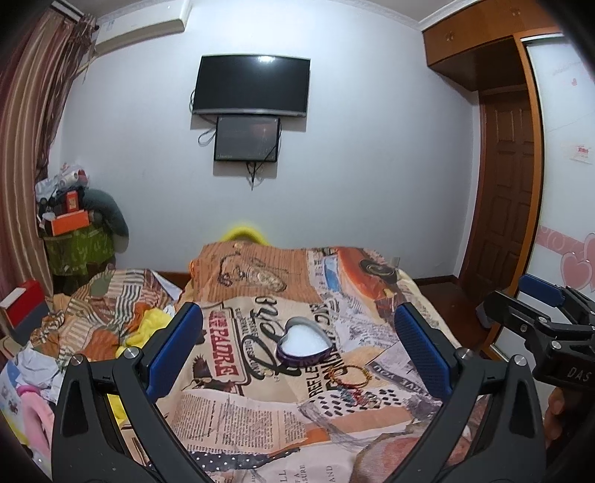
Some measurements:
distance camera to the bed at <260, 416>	0.24 metres
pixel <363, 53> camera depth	1.27 metres
